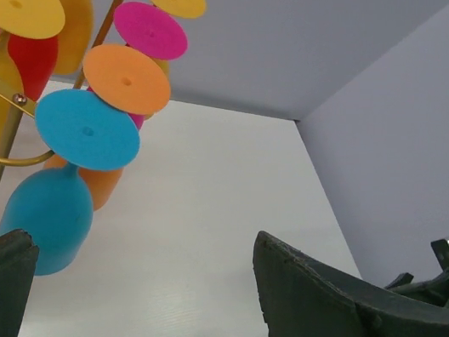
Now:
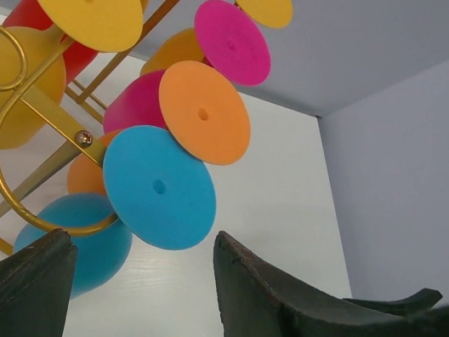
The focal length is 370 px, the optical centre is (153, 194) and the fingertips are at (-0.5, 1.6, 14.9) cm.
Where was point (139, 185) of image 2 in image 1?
[69, 130]
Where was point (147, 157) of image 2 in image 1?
[75, 110]
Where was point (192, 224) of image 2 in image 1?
[119, 154]
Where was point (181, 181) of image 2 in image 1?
[108, 127]
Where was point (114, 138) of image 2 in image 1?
[42, 97]
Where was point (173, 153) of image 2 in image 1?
[99, 108]
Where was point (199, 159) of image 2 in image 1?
[124, 111]
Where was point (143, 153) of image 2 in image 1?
[71, 108]
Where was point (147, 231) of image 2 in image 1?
[80, 160]
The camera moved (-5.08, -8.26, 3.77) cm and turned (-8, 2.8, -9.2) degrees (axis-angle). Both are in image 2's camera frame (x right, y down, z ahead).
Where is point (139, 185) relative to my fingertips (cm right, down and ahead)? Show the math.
Same point in image 1: (69, 130)
Lens distortion: small
Without the rotation = (69, 130) rotated by (8, -2.8, 9.2) degrees = (62, 59)
Shift in y = 59 - 185 = -126 px
Pixels from centre = 59 - 194 = -135 px
Depth = (focal length * move down - pixels from centre * move ahead) / shift = (370 * (-8.26) - (-135) * 3.77) / (-126) = (-3056.2 - (-508.95)) / (-126) = -2547.25 / (-126) = 20.2 cm
Right of the camera = (x - centre x) * depth / focal length = (139 - 153) * 20.2 / 370 = -0.8 cm
Down from the camera = (y - centre y) * depth / focal length = (185 - 194) * 20.2 / 370 = -0.5 cm
Offset = (right, down, depth) - fingertips = (-0.8, -0.5, 20.2) - (-0.5, 1.6, 14.9) = (-0.3, -2.1, 5.3) cm
Between the fingers? no
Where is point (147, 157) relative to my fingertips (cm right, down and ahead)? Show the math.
Same point in image 1: (75, 110)
Lens distortion: small
Without the rotation = (75, 110) rotated by (8, -2.8, 9.2) degrees = (72, 39)
Shift in y = 39 - 157 = -118 px
Pixels from centre = 39 - 194 = -155 px
Depth = (focal length * move down - pixels from centre * move ahead) / shift = (370 * (-8.26) - (-155) * 3.77) / (-118) = (-3056.2 - (-584.35)) / (-118) = -2471.85 / (-118) = 20.9 cm
Right of the camera = (x - centre x) * depth / focal length = (147 - 153) * 20.9 / 370 = -0.3 cm
Down from the camera = (y - centre y) * depth / focal length = (157 - 194) * 20.9 / 370 = -2.1 cm
Offset = (right, down, depth) - fingertips = (-0.3, -2.1, 20.9) - (-0.5, 1.6, 14.9) = (0.2, -3.7, 6.0) cm
Between the fingers? no
